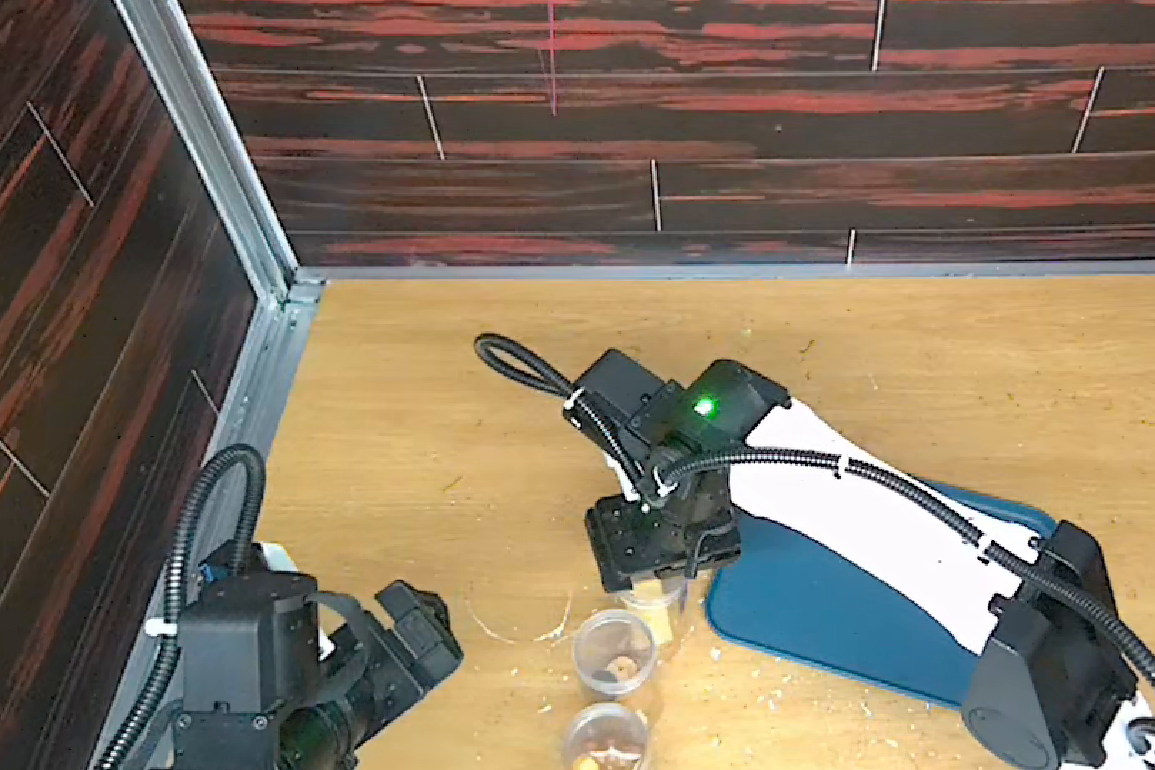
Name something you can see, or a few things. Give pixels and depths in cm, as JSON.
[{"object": "near clear jar", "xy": [608, 749], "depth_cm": 79.1}]
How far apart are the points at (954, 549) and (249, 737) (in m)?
0.373
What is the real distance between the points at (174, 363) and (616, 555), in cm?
55.6
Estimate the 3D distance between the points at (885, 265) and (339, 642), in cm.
79.2
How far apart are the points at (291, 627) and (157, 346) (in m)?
0.612
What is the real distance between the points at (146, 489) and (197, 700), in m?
0.583
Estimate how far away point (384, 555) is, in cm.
100.7
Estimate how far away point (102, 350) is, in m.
0.968
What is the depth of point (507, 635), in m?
0.948
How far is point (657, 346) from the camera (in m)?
1.161
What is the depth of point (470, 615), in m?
0.955
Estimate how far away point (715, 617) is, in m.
0.953
